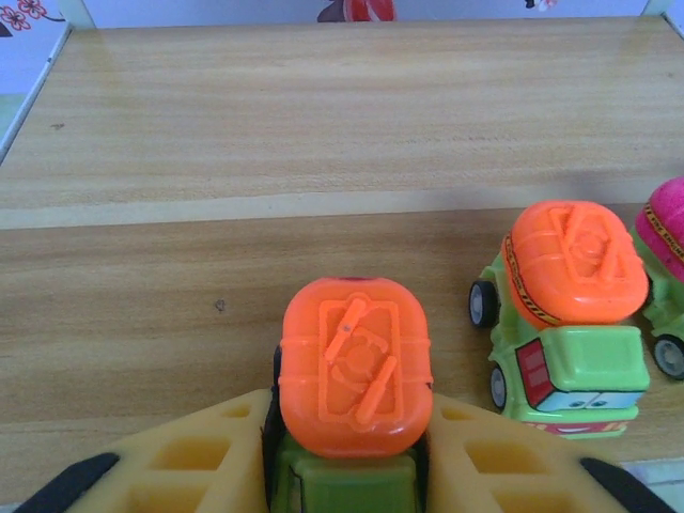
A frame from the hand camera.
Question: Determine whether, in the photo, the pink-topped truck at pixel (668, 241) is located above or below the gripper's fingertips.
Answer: above

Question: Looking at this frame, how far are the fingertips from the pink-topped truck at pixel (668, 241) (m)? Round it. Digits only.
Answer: 0.09

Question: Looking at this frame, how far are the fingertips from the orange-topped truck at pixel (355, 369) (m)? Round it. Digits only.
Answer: 0.03

